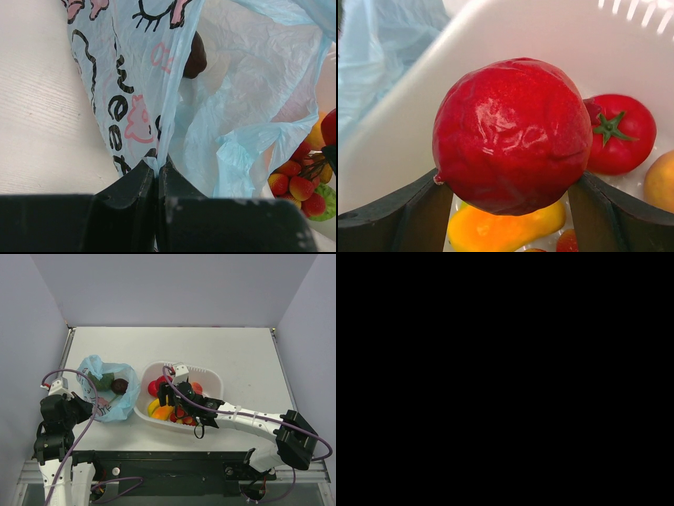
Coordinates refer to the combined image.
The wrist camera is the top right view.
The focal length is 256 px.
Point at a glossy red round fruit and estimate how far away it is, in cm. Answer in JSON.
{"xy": [510, 132], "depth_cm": 9.4}
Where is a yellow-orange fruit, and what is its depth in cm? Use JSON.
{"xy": [504, 232], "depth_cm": 23.2}
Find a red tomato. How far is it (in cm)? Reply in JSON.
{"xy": [624, 134], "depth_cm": 22.8}
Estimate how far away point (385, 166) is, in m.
0.208
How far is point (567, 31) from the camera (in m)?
0.221
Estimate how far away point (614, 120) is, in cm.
23.2
